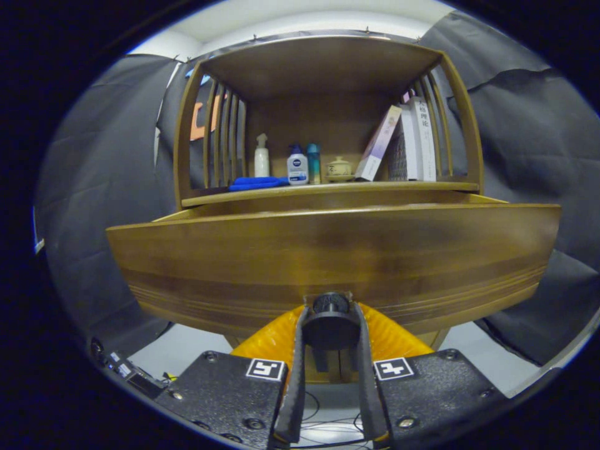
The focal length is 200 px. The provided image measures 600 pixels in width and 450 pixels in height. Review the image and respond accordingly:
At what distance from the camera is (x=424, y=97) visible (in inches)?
13.22

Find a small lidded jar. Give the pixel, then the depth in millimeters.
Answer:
[339,169], 519 millimeters

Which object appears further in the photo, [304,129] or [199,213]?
[304,129]

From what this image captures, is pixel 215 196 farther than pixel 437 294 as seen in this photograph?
Yes

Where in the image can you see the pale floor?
(179, 350)

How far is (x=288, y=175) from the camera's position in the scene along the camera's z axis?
0.577 meters

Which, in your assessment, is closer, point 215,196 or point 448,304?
point 448,304

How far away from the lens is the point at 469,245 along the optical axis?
4.59 inches

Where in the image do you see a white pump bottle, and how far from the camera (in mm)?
[261,157], 567 mm

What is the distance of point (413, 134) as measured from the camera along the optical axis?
39.4 cm

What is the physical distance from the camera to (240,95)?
1.620ft

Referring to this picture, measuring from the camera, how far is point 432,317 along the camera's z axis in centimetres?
13.6

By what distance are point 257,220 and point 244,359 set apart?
99 millimetres

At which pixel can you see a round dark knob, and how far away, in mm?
(330,304), 120 mm

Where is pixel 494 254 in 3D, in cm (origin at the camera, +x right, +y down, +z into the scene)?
(17.2, 3.1, 11.3)

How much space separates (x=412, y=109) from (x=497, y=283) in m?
0.491

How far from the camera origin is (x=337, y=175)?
52.7cm

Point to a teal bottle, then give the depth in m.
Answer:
(314,164), 0.579 m

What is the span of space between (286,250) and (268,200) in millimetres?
192

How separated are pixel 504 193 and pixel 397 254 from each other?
882 mm

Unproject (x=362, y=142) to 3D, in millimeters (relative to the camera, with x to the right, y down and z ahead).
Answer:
(186, -301, 565)

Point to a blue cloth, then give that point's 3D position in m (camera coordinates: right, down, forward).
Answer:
(259, 183), at (-0.105, -0.118, 0.488)

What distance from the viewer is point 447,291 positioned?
0.128m
